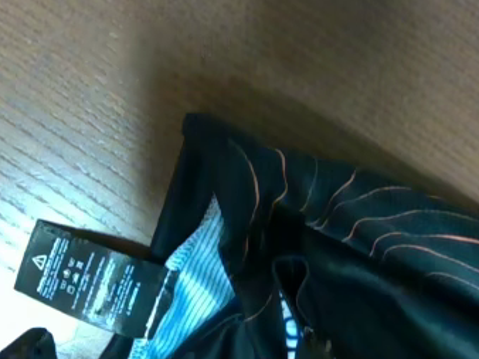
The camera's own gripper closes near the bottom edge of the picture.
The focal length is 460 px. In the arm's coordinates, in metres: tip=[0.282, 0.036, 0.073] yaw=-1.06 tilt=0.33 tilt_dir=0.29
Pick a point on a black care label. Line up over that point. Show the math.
Black care label: at (92, 280)
Going straight down, the gripper lands at: (159, 247)
Error right in the picture ≈ -0.025 m
Error up in the picture ≈ -0.012 m
Picture right, in the arm's axes = (cos(yaw), sin(yaw)) = (cos(-1.06), sin(-1.06)) = (0.489, -0.872)
Picture up, in the arm's axes = (-sin(yaw), cos(yaw)) = (0.872, 0.489)
Move = error right · picture right + error up · picture up = -0.025 · (0.489, -0.872) + (-0.012) · (0.872, 0.489) = (-0.023, 0.016) m
Target = tip + move = (0.282, 0.036) + (-0.023, 0.016) = (0.259, 0.052) m
Distance to move = √((-0.023)² + 0.016²) = 0.028 m
Already lined up (within 0.02 m)? 0.028 ≥ 0.02, so no
